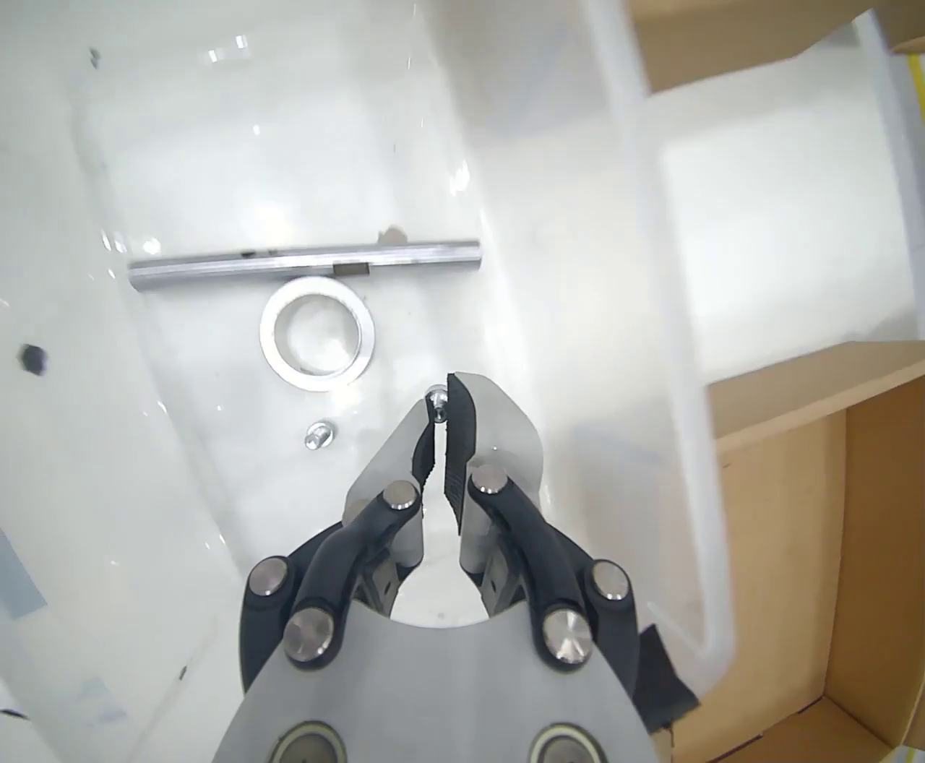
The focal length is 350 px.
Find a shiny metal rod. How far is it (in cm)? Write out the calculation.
Pixel: (319, 261)
Endpoints: (129, 275), (480, 248)
Size in the image = √((480 − 129)² + (275 − 248)²) = 352 px
Actual size ≈ 16.1 cm
Depth = focal length × actual size / size in the image = 350 × 16.1 / 352 = 16.0 cm
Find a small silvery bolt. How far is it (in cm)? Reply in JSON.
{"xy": [319, 436], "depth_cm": 17.5}
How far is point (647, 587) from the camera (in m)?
0.134
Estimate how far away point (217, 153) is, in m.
0.155
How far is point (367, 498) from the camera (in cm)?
8.7
